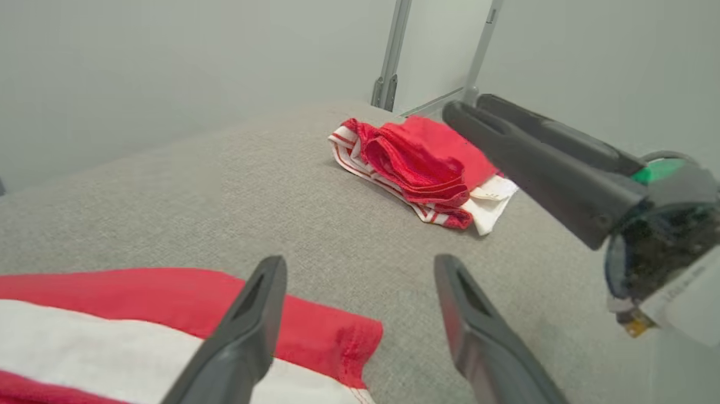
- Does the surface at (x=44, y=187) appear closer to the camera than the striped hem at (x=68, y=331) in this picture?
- No.
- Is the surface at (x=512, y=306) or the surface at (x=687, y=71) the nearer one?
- The surface at (x=512, y=306).
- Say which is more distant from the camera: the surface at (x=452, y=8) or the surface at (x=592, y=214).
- The surface at (x=452, y=8).
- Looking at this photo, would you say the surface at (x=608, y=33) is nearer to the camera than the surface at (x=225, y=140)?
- No.
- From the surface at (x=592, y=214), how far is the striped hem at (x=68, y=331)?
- 19.5 centimeters.
